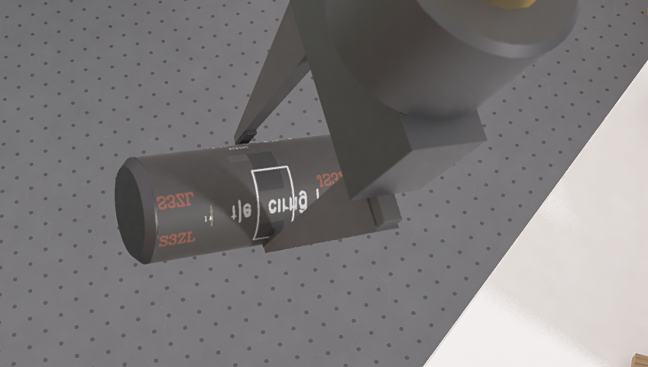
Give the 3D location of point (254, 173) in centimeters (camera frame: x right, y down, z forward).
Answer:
(-3.5, -0.5, 48.8)

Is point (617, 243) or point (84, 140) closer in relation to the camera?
point (617, 243)

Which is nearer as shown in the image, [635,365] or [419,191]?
[635,365]

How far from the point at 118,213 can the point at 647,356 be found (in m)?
0.512

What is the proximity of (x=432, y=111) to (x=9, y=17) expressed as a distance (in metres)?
1.692

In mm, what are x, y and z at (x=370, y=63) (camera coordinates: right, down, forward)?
(16, -41, 337)

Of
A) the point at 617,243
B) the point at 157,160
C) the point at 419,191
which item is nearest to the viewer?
the point at 157,160

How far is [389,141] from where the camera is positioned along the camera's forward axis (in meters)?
0.362

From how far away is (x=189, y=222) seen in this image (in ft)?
1.541

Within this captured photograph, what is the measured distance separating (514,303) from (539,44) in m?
0.570

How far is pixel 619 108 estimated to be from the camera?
38.05 inches

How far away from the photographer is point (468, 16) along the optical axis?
0.309 m

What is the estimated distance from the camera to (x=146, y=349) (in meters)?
1.550

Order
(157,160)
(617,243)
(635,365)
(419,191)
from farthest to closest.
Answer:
(419,191) > (617,243) > (635,365) > (157,160)

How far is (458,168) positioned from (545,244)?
844mm

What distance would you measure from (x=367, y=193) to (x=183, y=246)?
123 mm

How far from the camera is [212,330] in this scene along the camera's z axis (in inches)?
61.69

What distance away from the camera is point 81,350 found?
5.074 ft

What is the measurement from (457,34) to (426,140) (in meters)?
0.056

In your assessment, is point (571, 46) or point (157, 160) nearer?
point (157, 160)

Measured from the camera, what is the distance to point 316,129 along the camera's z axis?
69.52 inches

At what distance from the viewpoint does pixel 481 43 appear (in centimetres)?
30.9

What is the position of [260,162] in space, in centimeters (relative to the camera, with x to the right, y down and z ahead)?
(-3.1, -1.0, 49.3)
